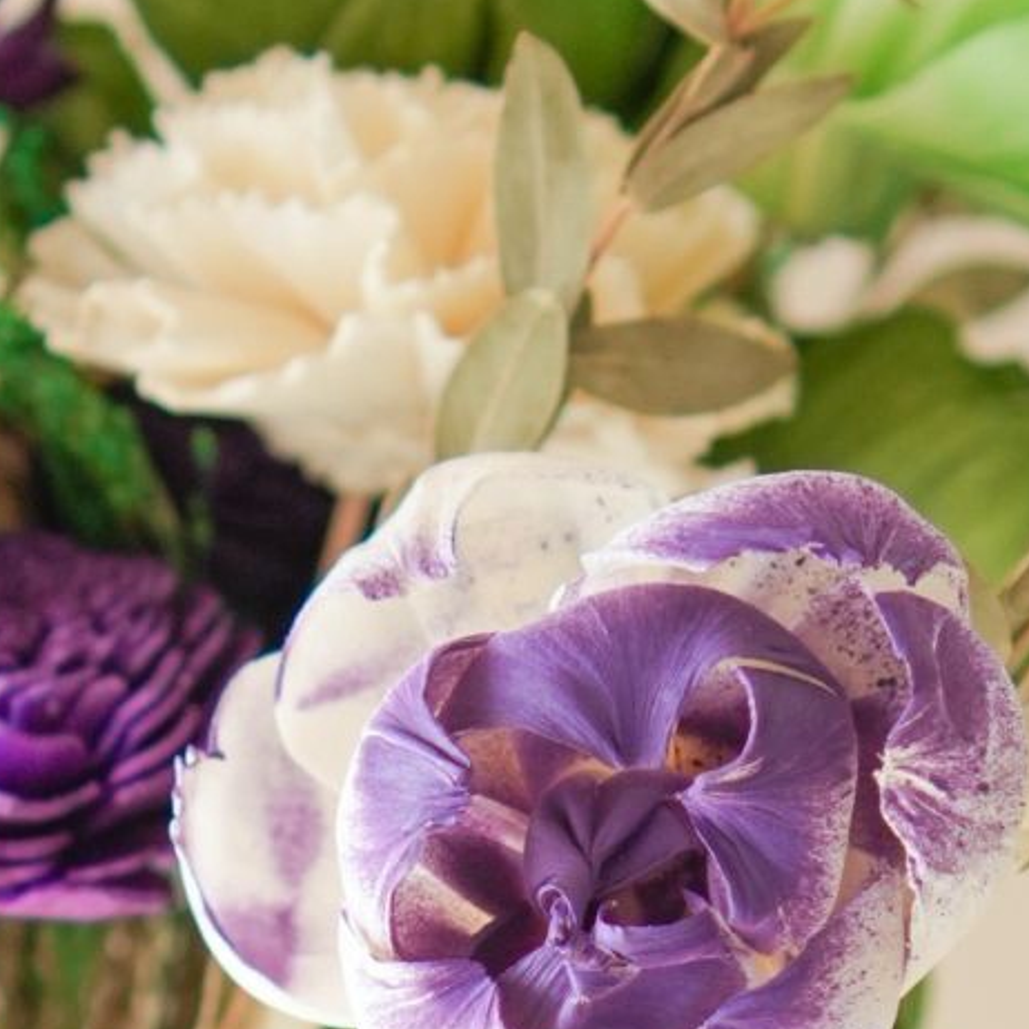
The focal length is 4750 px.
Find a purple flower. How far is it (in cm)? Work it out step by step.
Position in the image: (615, 805)
Endpoints: (192, 883), (1027, 742)
Span in the image = √((1027 − 192)² + (883 − 742)²) = 847 px
Actual span ≈ 6.5 cm
Distance = focal length × actual span / span in the image = 4750 × 6.5 / 847 = 36.5 cm
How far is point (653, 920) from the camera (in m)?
0.36
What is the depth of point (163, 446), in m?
0.54
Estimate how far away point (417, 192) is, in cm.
48.9
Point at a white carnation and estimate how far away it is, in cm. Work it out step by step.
Position in the image: (337, 261)
Endpoints: (36, 255), (736, 268)
Span in the image = √((736 − 36)² + (268 − 255)²) = 700 px
Actual span ≈ 7.2 cm
Distance = focal length × actual span / span in the image = 4750 × 7.2 / 700 = 48.9 cm
